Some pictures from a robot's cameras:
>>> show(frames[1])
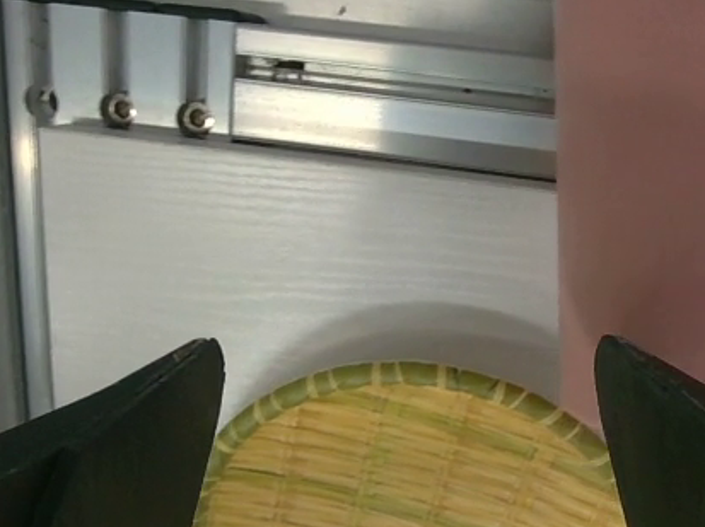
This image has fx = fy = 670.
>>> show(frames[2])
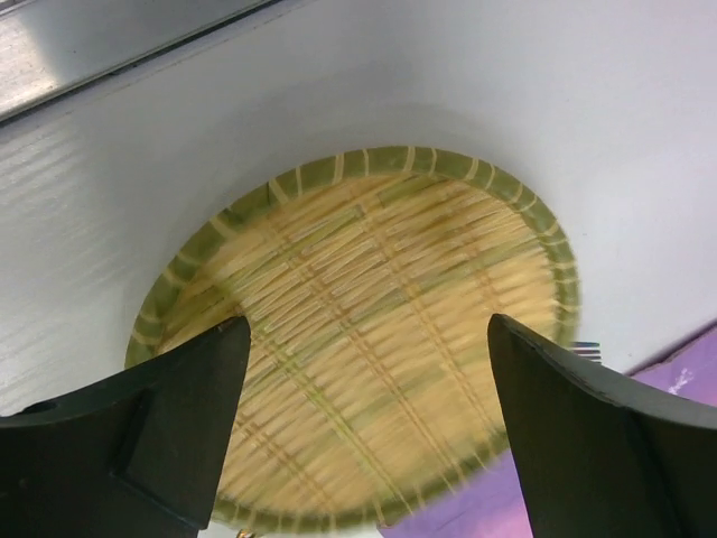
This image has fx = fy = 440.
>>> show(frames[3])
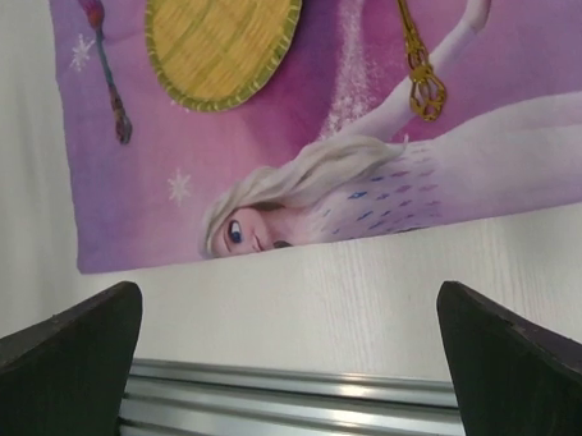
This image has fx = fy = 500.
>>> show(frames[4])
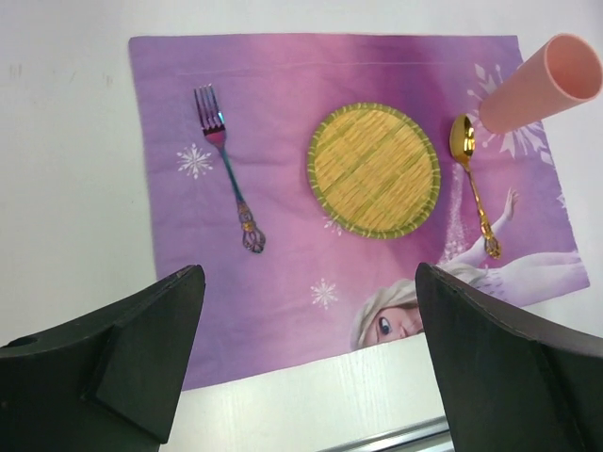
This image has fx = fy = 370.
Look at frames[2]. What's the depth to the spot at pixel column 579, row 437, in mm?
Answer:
about 84 millimeters
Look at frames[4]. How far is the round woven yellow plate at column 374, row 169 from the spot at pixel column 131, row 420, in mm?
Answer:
about 426 millimeters
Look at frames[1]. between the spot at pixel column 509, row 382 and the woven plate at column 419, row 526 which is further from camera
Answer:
the woven plate at column 419, row 526
